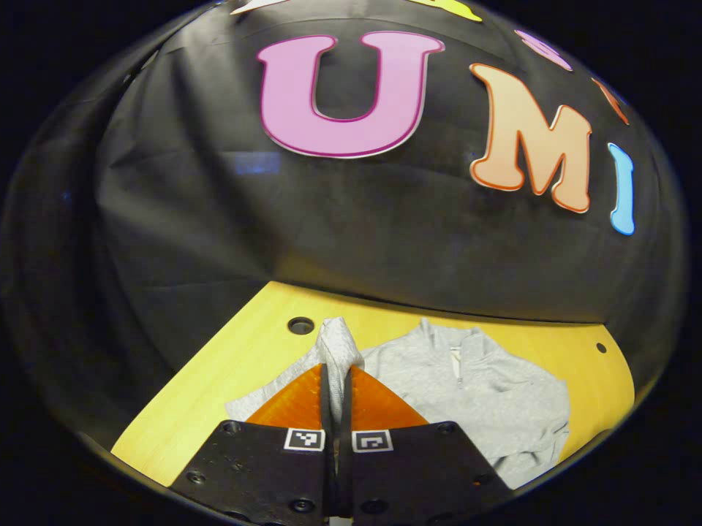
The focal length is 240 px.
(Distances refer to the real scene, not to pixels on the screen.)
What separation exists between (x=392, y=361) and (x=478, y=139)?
0.48m

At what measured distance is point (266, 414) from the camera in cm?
7.4

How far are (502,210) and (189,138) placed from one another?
65.1cm

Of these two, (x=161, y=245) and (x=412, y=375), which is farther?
(x=161, y=245)

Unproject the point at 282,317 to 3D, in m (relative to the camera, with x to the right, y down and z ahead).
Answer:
(-0.139, 0.127, 0.452)

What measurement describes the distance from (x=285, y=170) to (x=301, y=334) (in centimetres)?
35.0

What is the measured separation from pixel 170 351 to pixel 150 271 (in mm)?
339

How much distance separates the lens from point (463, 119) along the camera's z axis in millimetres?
307

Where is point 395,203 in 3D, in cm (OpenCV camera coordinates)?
(8.1, -12.3, 40.8)

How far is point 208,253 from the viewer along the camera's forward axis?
0.47m

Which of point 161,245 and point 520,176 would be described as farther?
point 161,245

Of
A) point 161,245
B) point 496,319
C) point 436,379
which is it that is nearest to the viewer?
point 436,379

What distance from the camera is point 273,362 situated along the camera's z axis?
33.8cm

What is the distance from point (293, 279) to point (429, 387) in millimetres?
400

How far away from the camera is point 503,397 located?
28.8 centimetres

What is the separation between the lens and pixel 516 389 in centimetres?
29.6

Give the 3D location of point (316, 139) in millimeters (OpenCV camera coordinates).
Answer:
(-56, -242, 351)

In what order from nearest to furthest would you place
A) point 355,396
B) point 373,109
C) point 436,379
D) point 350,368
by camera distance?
point 355,396 → point 350,368 → point 373,109 → point 436,379

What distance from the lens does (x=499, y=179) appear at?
0.35 meters

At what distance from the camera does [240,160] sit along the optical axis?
376 millimetres

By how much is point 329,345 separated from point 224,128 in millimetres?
465

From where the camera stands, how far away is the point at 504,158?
32.7 centimetres

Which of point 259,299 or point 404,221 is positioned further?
point 259,299
